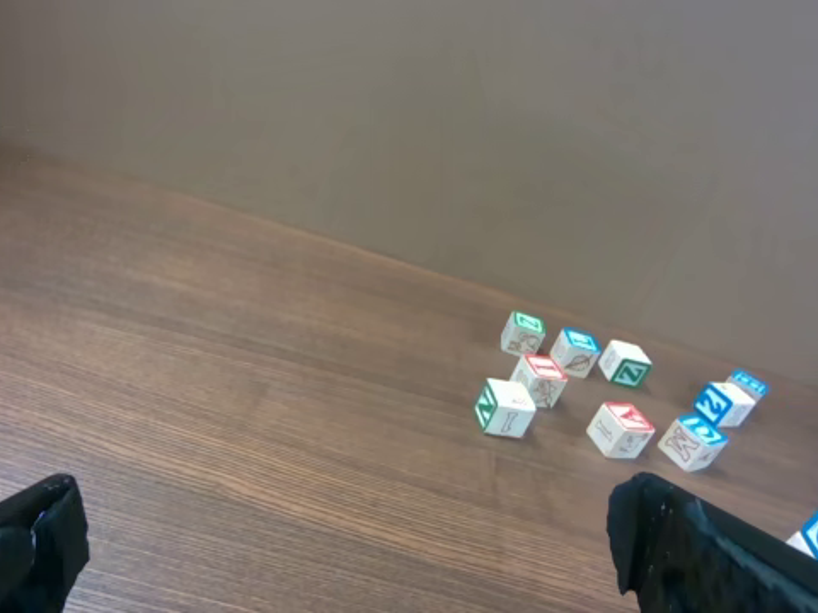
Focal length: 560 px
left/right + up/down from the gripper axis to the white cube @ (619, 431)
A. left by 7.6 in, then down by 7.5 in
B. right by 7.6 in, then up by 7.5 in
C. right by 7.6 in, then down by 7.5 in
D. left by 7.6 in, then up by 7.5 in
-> C
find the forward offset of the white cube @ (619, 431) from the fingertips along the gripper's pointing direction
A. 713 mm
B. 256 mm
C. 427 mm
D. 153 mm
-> B
